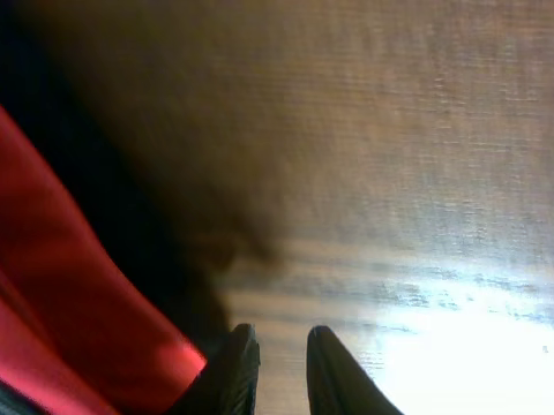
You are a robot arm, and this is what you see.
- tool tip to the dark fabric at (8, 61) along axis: 4 cm.
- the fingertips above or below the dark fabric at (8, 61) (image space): Below.
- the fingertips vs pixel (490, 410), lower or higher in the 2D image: Higher.
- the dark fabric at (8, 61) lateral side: Left.
